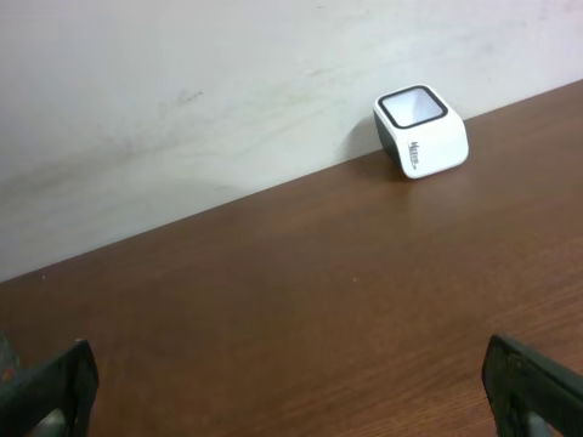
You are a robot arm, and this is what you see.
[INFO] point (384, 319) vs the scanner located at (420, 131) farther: The scanner located at (420, 131)
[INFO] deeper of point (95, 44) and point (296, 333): Point (95, 44)
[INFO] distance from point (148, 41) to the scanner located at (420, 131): 14.8 inches
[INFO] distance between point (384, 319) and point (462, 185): 9.2 inches
